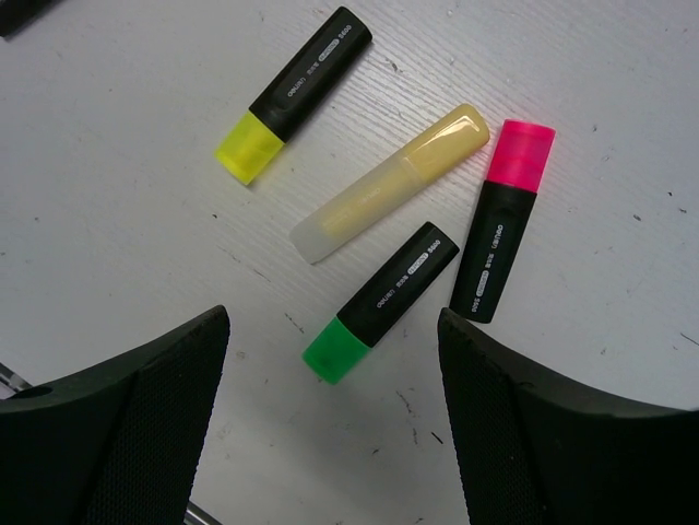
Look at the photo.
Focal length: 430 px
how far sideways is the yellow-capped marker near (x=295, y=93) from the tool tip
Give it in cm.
2.3 centimeters left
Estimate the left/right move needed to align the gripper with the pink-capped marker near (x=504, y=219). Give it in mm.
84 millimeters right
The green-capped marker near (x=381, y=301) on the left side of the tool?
no
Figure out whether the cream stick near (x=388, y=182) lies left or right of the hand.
right
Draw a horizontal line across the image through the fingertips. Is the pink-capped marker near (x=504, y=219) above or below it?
above
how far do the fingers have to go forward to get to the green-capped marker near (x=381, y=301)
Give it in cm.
5.0 centimeters
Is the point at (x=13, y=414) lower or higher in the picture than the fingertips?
lower
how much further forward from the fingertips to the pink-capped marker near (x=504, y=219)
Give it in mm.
76 millimeters
